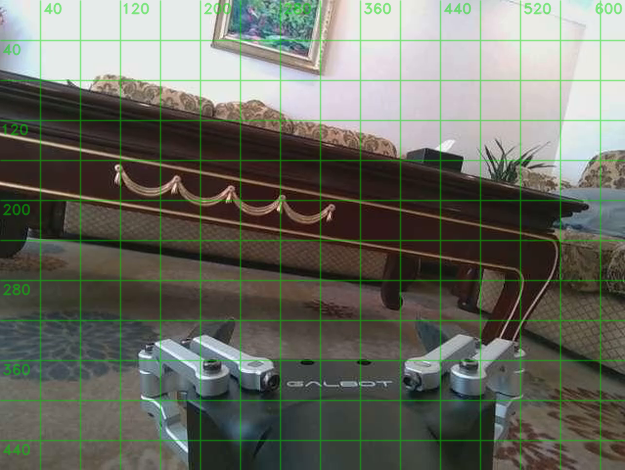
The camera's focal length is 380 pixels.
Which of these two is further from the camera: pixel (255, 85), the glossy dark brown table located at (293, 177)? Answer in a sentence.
Pixel (255, 85) lies farther out.
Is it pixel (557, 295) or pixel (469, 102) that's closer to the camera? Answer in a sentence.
Pixel (557, 295) is nearer the lens.
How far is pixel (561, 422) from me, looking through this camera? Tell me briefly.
86 centimeters.
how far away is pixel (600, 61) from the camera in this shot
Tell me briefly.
Estimated at 309 centimeters.
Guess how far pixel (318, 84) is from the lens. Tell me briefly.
287 centimeters from the camera.
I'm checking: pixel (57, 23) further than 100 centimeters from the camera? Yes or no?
yes
